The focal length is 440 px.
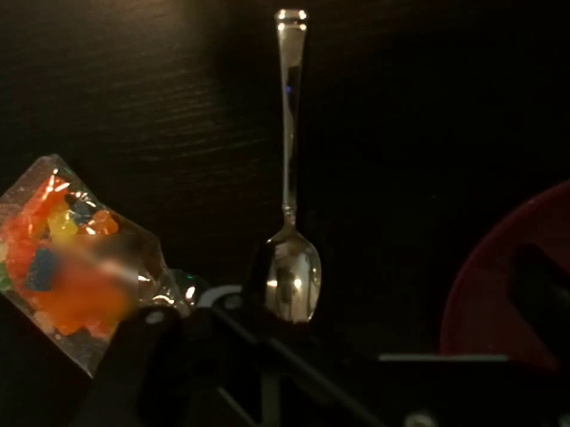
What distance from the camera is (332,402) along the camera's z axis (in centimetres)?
7.8

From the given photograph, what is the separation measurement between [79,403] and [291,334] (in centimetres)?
24.4

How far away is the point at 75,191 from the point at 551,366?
275 mm

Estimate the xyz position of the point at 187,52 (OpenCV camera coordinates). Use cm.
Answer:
(-4.5, -7.5, 20.7)

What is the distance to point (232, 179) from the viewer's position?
225 millimetres

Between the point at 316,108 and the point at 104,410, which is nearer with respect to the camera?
the point at 104,410

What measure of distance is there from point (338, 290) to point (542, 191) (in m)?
0.117

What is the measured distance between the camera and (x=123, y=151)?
225mm

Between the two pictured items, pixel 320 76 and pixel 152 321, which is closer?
pixel 152 321

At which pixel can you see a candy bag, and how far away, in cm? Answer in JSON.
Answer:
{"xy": [63, 267], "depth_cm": 23.2}

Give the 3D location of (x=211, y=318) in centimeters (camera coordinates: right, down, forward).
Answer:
(-1.9, 2.7, 11.4)

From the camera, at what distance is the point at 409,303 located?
240 millimetres

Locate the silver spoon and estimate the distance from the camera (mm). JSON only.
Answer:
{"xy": [290, 137], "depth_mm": 215}

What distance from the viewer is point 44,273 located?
0.759ft

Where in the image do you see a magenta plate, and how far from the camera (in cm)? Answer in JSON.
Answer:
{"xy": [478, 284], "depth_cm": 22.5}

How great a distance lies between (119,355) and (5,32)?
0.188 metres

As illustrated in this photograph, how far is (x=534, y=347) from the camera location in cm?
23.8

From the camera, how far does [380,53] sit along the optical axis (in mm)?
199

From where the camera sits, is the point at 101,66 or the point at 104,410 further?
the point at 101,66

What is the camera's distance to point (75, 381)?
274 mm
